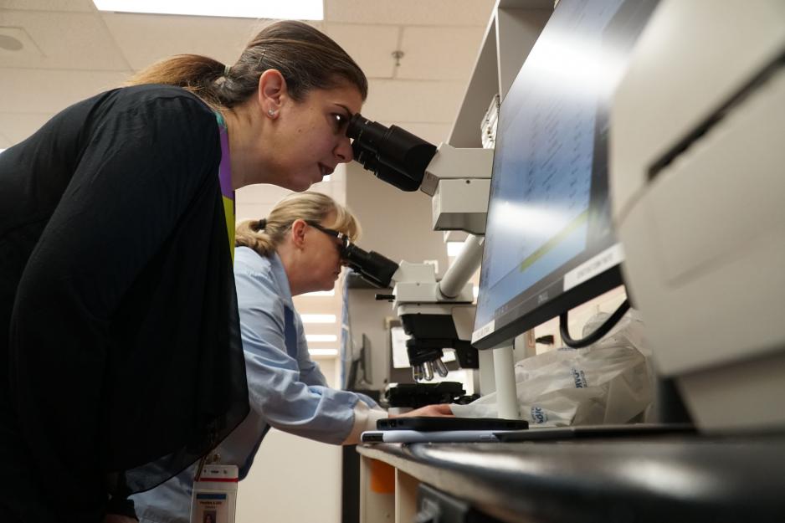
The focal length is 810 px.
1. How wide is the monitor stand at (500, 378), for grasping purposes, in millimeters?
approximately 58 mm
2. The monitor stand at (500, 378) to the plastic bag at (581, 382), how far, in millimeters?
approximately 175 mm
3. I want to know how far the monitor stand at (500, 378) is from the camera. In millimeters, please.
approximately 1316 mm
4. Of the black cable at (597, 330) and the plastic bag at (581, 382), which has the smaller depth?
the black cable
